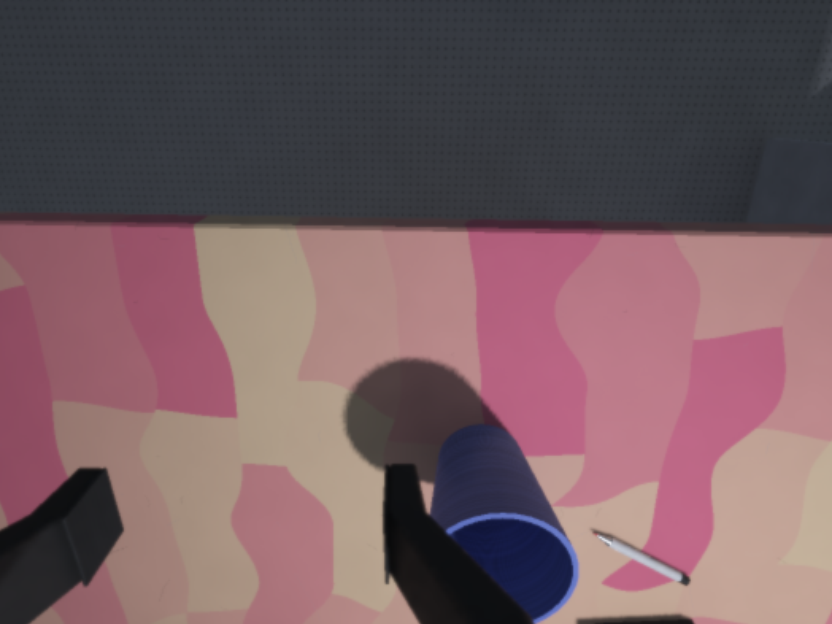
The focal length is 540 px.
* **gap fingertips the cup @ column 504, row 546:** 24 centimeters
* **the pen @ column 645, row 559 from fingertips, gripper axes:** right by 21 centimeters; down by 21 centimeters; forward by 19 centimeters
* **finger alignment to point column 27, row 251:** left by 18 centimeters; up by 1 centimeter
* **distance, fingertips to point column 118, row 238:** 24 centimeters
